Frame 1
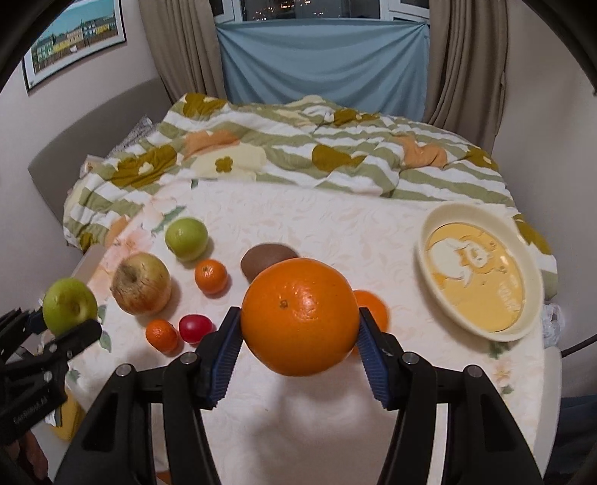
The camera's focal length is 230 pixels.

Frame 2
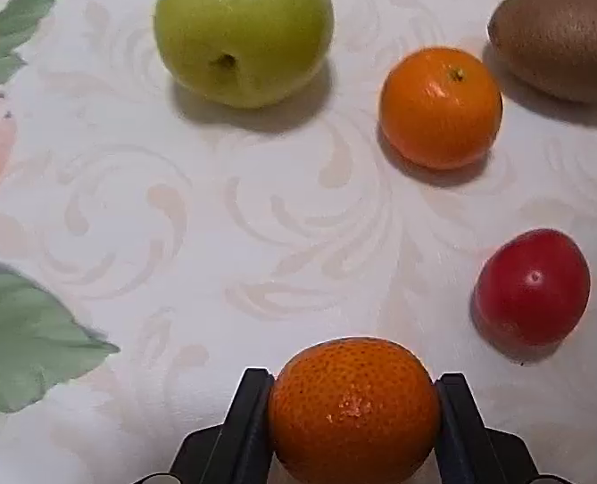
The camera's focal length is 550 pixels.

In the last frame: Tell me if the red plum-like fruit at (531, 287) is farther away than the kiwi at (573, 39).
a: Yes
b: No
b
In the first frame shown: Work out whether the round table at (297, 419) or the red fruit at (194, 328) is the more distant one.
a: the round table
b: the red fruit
b
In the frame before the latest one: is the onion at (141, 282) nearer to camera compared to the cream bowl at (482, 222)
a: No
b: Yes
b
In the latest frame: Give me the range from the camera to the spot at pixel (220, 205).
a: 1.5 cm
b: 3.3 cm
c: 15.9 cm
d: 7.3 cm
c
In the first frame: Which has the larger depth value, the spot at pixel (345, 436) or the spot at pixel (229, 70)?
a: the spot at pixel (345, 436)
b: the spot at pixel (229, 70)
b
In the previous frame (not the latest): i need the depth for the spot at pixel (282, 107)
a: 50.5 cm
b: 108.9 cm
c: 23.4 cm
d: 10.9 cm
b
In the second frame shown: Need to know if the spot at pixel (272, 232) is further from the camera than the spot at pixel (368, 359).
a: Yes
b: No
a
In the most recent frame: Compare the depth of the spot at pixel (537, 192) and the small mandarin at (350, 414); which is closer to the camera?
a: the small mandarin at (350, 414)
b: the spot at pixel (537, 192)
a
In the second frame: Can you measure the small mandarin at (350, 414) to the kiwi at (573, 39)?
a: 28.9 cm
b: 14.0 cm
b
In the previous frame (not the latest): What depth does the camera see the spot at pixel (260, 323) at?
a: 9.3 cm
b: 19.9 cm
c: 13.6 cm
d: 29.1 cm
a
